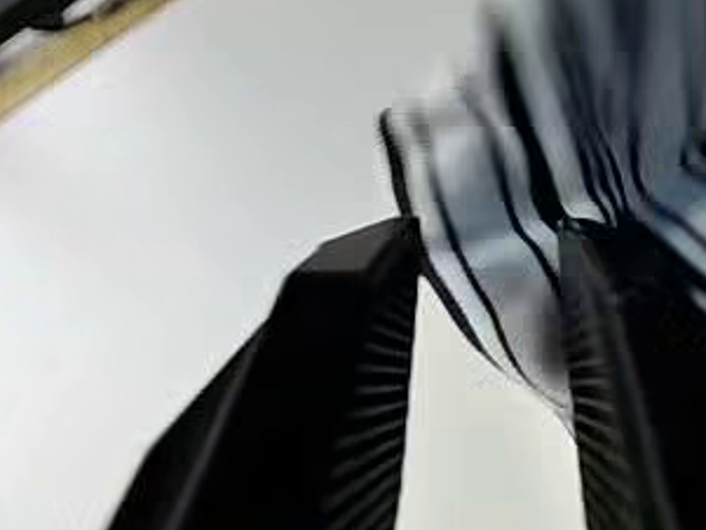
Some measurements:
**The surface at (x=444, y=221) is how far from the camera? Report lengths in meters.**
0.132 meters

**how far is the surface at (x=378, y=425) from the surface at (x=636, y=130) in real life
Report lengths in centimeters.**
8.4 centimeters

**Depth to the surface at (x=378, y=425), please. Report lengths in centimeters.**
7.3 centimeters

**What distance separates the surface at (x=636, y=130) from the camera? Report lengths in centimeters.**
12.6 centimeters

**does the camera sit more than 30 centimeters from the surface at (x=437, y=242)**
no

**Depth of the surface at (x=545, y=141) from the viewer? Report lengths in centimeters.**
12.9 centimeters

